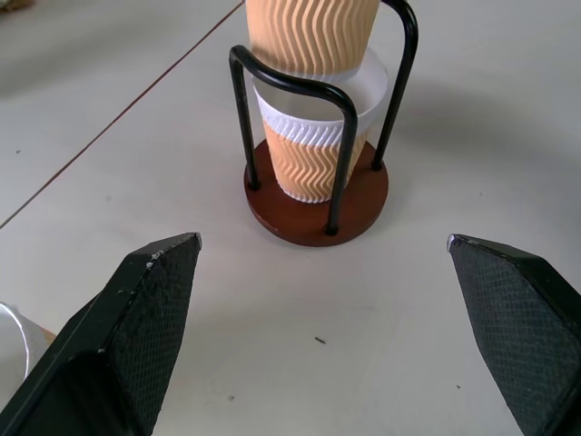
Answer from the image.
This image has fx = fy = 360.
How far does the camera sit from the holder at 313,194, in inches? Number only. 8.9
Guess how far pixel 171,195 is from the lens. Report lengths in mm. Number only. 253
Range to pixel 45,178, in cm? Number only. 26.2
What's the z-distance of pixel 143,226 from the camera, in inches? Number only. 9.5
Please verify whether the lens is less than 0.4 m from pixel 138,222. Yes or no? yes
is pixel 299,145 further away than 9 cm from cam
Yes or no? yes
